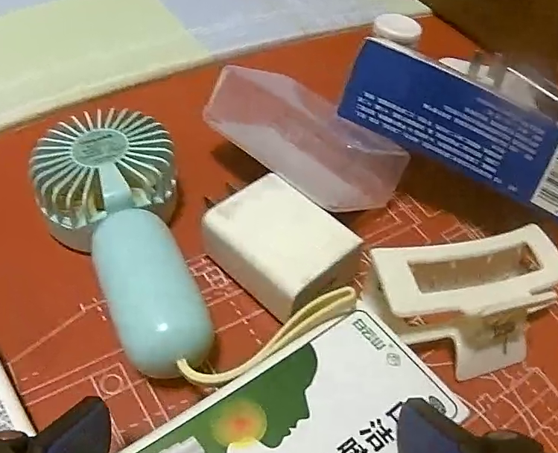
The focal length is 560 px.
In this image, the depth of point x=185, y=83 is roughly 31.7 cm.
The image puts point x=443, y=195 at a depth of 27.3 cm.
The estimated depth of point x=349, y=438 from the camera is 15.5 cm.
